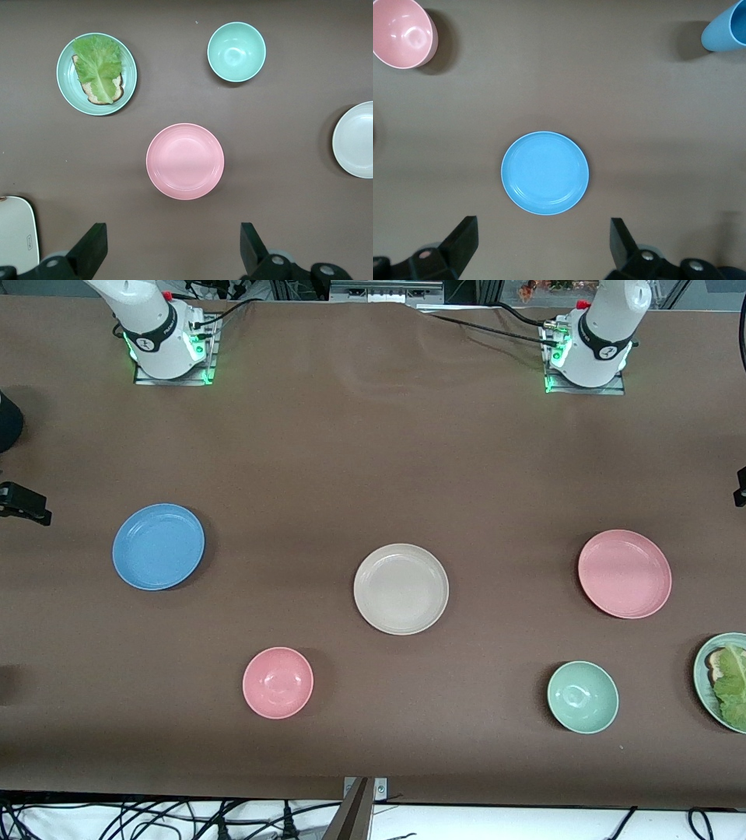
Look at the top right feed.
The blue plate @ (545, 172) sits 20.7 in from the camera.
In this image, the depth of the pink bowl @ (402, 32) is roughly 18.6 in.
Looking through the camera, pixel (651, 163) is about 20.2 in away.
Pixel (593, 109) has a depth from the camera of 19.5 in.
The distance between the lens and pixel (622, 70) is 18.7 in.
